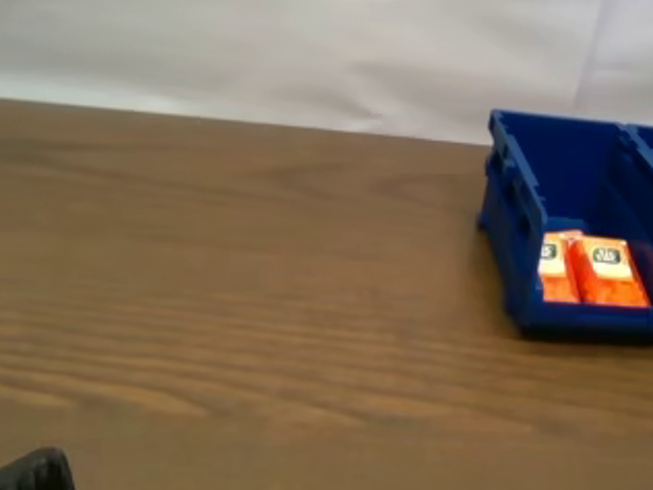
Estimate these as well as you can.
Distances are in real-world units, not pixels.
Operator: What distance separates the spot at pixel (x=505, y=315) from the spot at pixel (x=602, y=168)? No need to be exact.
Robot: 152 millimeters
Operator: Tell me the distance from the camera to the spot at pixel (x=602, y=168). No need to be exact.
Robot: 473 millimeters
Operator: How far is the spot at pixel (x=449, y=50) from where the picture was taken? No need to be exact.
Robot: 568 millimeters
Operator: quick check: the spot at pixel (x=505, y=315) or the spot at pixel (x=116, y=187) closer to cam?
Robot: the spot at pixel (x=505, y=315)
Operator: Tell me how far into the scene the spot at pixel (x=36, y=21) sits, measured from the camera. No need to be exact.
Robot: 587 millimeters
